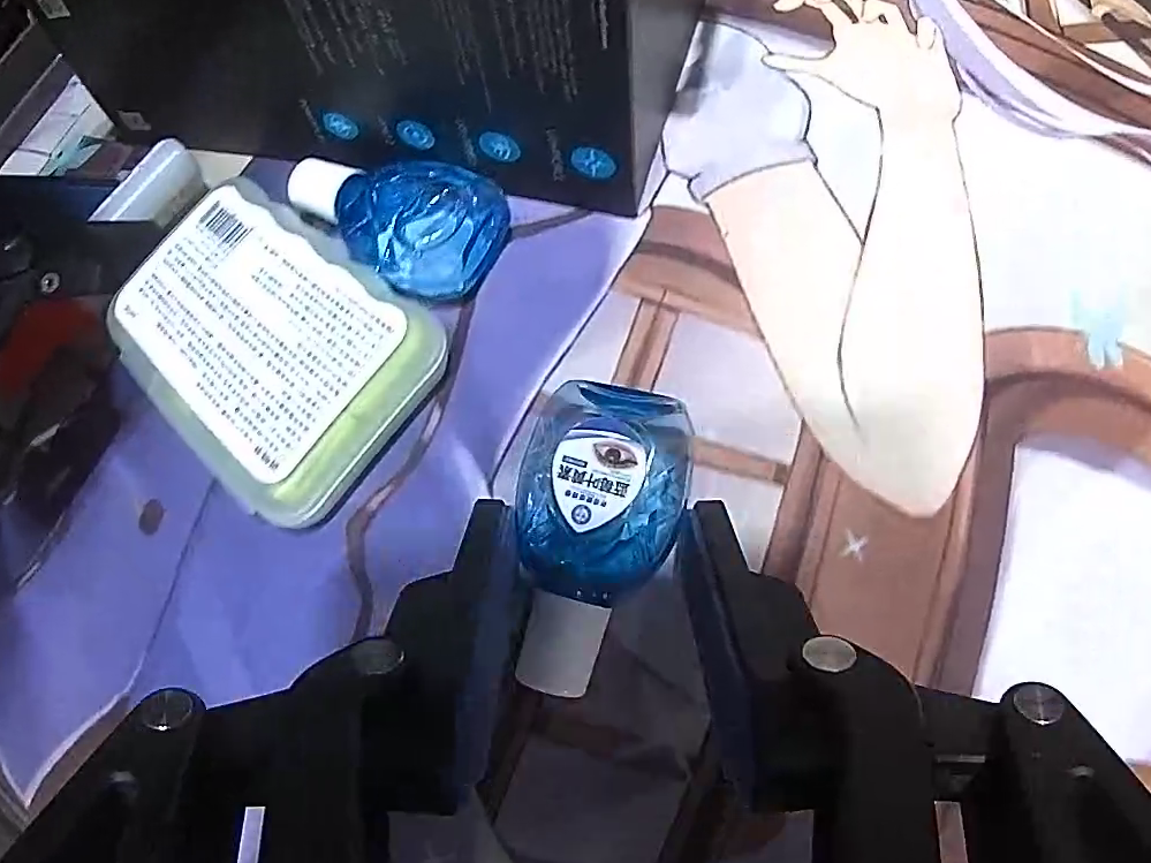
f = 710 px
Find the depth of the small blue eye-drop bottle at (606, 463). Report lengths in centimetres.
About 11.3 centimetres.
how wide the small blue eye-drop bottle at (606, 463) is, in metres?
About 0.025 metres, judging by the image.
